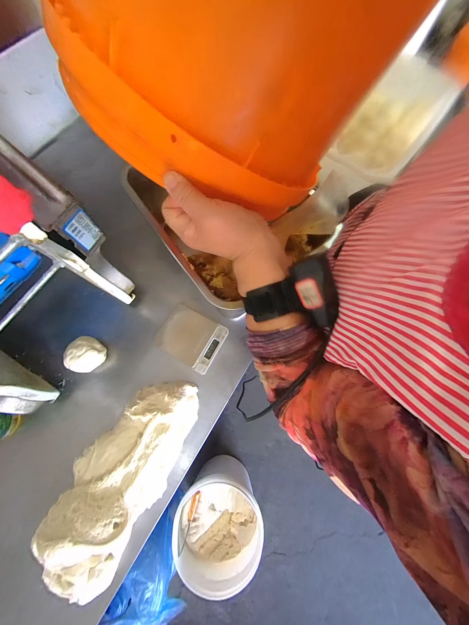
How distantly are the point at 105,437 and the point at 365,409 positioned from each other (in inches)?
16.62

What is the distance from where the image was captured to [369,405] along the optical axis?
0.151 m

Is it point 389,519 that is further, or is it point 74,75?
point 74,75

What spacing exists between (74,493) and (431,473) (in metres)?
0.468

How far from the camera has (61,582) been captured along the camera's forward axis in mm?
295

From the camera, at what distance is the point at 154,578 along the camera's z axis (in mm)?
667

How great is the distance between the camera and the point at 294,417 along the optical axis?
0.705ft

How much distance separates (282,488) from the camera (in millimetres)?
1071

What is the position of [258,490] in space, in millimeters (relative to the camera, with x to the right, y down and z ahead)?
(118, 857, 1025)

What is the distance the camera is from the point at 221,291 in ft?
1.172

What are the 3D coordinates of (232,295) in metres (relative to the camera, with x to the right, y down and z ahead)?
(-0.004, -0.029, 0.356)

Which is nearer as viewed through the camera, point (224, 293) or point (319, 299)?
point (319, 299)

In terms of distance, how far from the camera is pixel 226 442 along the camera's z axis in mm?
1120

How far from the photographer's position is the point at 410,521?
11.7 cm

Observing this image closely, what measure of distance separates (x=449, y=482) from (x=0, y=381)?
503 mm

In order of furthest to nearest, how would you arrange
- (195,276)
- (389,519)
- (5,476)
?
(5,476)
(195,276)
(389,519)

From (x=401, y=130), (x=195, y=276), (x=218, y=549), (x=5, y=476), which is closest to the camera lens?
(x=195, y=276)

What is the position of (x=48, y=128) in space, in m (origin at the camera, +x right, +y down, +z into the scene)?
(-0.533, -0.529, 0.611)

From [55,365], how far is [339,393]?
51.7 centimetres

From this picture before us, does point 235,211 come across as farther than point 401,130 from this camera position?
No

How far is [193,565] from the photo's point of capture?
2.454 ft

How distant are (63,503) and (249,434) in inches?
38.50

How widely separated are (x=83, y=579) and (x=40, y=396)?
0.886ft
